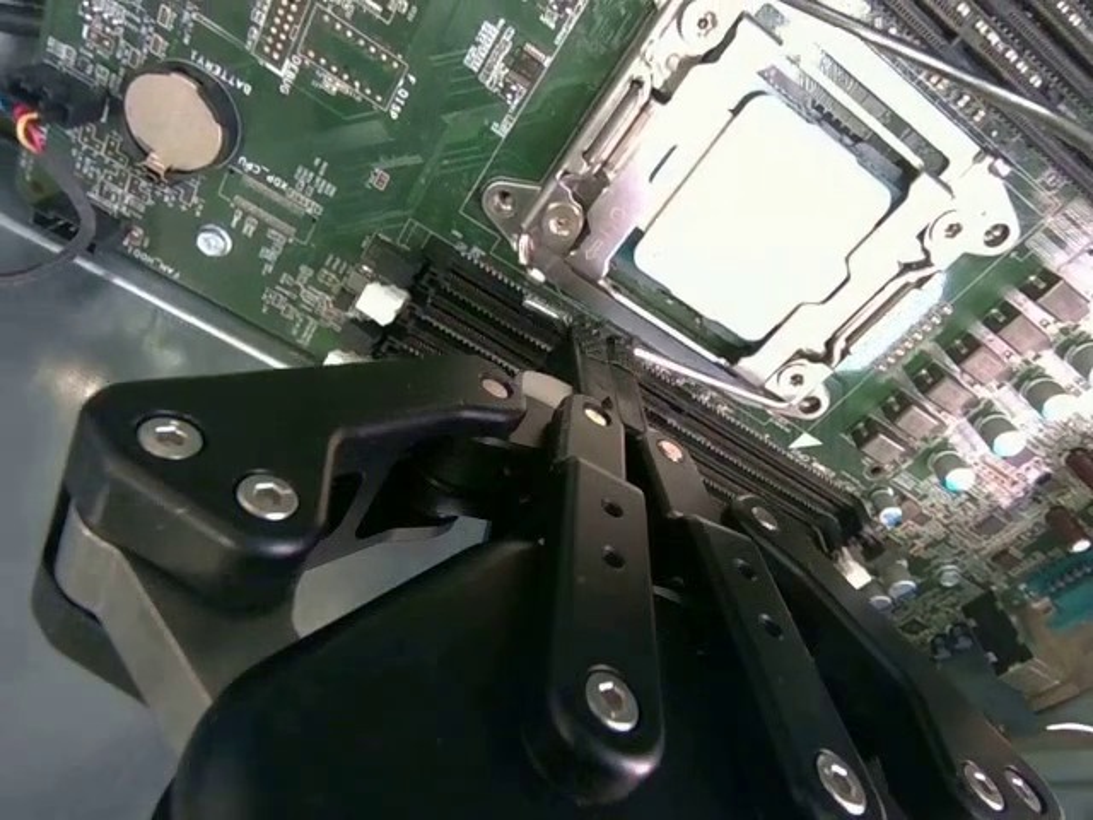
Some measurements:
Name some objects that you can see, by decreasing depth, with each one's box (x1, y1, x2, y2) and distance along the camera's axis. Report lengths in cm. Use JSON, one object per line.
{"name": "cylindrical capacitor", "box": [938, 564, 963, 589], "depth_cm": 20.7}
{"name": "cylindrical capacitor", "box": [862, 581, 893, 612], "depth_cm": 20.6}
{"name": "cylindrical capacitor", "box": [880, 560, 919, 600], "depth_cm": 20.3}
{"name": "cylindrical capacitor", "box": [1045, 506, 1093, 554], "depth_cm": 19.0}
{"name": "cylindrical capacitor", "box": [869, 487, 903, 528], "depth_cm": 18.5}
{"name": "cylindrical capacitor", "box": [1066, 448, 1093, 490], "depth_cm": 17.8}
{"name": "cylindrical capacitor", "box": [931, 451, 975, 492], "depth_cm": 17.6}
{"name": "cylindrical capacitor", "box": [975, 413, 1026, 458], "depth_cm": 17.1}
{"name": "cylindrical capacitor", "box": [1021, 378, 1078, 422], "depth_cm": 16.2}
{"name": "cylindrical capacitor", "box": [1064, 342, 1093, 383], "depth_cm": 16.2}
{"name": "green motherboard", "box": [43, 0, 1093, 658], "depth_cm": 14.2}
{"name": "black cable connector", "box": [0, 63, 108, 128], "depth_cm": 13.1}

